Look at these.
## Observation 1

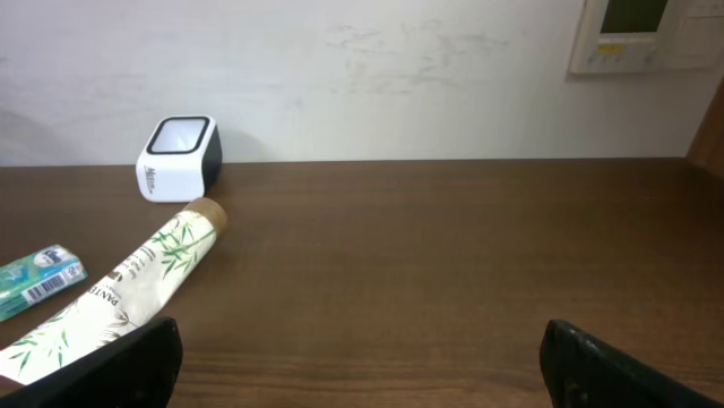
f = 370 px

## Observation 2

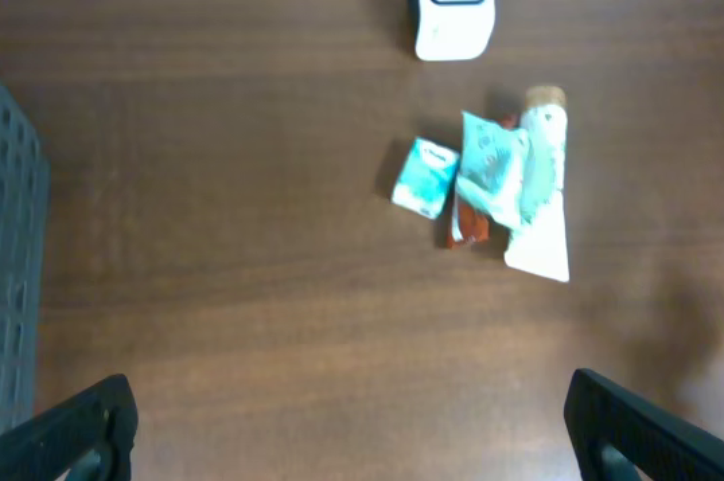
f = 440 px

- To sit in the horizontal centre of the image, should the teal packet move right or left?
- left
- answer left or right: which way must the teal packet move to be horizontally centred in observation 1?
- right
